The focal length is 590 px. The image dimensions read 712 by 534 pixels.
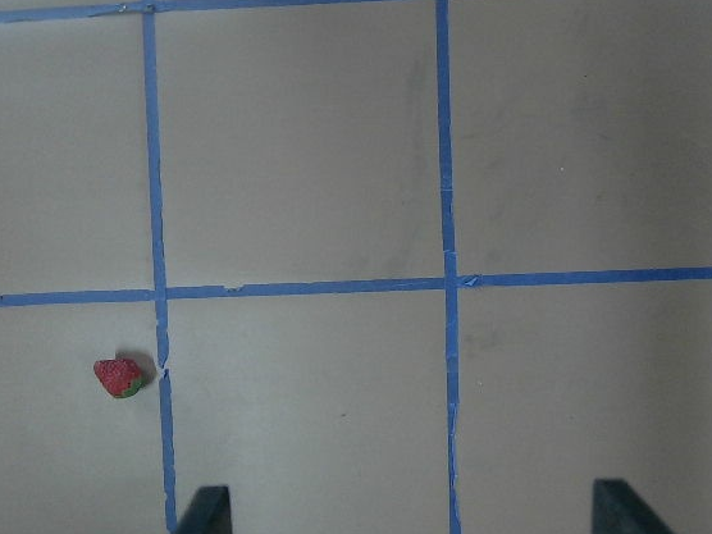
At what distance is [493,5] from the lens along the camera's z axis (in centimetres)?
48.2

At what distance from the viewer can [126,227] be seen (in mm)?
502

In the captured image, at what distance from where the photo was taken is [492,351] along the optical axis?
0.491 metres

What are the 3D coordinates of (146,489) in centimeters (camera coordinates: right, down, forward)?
(-18.0, 19.2, 50.8)

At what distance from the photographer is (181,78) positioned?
1.625 feet

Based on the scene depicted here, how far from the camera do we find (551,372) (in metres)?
0.489

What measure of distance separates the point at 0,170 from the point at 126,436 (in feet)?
0.813

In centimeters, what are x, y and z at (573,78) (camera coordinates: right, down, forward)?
(17.5, -15.2, 48.1)

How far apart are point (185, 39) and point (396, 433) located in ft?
1.216

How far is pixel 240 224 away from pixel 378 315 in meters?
0.138

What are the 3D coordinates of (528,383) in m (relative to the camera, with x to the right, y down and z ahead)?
(0.143, 0.097, 0.490)

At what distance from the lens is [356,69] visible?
489 mm

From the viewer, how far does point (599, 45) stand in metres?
0.479

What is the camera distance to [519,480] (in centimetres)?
49.3

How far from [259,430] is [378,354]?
12.1cm

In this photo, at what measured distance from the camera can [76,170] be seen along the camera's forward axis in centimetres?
50.2

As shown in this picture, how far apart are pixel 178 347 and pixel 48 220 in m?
0.153

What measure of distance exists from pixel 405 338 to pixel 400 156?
15.0cm
